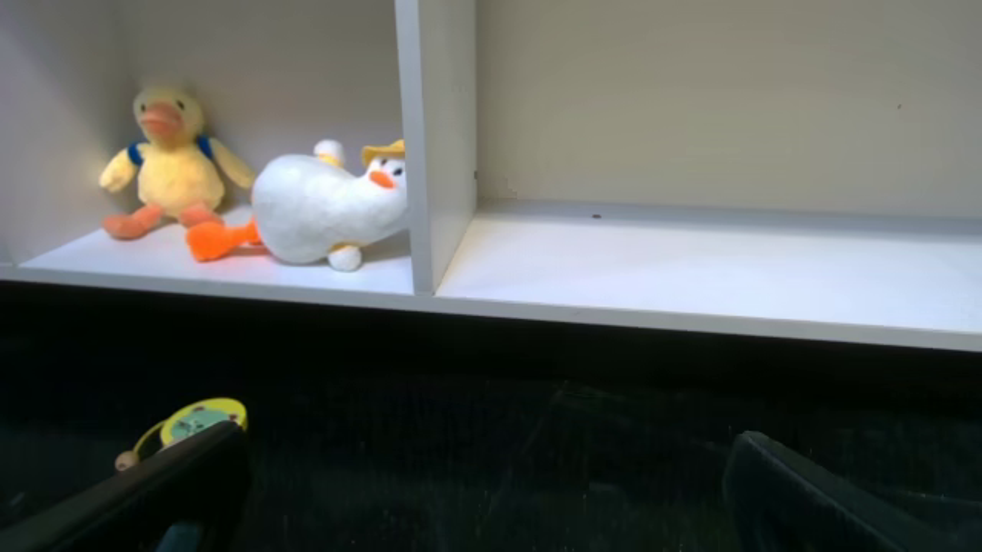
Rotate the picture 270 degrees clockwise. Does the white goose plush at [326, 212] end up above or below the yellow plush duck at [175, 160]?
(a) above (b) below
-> a
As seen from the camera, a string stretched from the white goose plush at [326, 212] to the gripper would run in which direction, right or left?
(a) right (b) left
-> a
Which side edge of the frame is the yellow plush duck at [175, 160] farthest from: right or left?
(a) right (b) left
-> a
